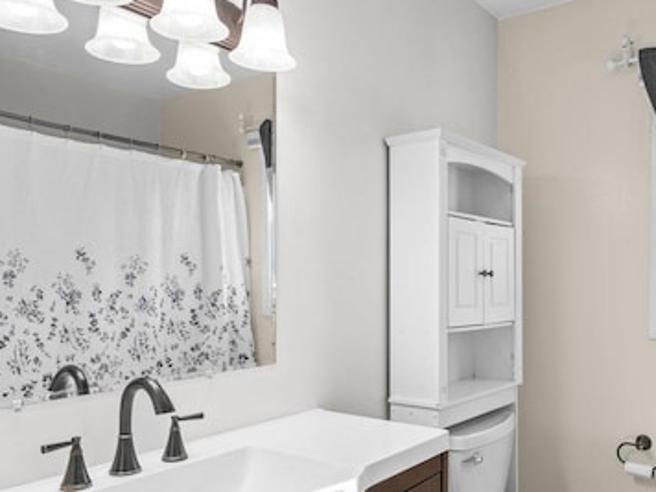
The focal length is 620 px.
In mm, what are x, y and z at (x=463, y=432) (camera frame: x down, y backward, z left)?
(666, -2137, -485)

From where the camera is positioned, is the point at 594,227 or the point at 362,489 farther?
the point at 594,227

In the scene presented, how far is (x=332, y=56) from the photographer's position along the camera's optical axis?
6.54 feet

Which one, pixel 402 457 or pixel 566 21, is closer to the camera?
pixel 402 457

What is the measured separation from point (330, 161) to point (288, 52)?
14.0 inches

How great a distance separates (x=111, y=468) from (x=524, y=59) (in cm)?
241

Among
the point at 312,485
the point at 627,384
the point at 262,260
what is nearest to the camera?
the point at 312,485

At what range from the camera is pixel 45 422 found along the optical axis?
130cm

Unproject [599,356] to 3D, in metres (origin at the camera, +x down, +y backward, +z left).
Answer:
(0.47, -2.48, -1.15)

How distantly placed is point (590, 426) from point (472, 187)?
1.14 meters

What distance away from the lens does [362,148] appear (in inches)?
81.9

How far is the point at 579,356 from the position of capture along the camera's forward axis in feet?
8.35

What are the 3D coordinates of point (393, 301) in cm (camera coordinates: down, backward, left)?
(19, -212, -23)

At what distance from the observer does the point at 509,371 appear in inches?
95.7

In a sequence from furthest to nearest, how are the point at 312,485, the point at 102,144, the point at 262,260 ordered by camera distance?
the point at 262,260 → the point at 102,144 → the point at 312,485

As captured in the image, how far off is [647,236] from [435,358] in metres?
1.10

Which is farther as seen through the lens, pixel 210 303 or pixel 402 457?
pixel 210 303

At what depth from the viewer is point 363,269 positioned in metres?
2.06

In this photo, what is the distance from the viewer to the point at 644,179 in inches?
94.8

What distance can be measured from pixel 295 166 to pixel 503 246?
953 millimetres

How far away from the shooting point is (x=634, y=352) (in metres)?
2.39

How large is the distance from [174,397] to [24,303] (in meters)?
0.40

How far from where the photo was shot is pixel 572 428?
2541mm
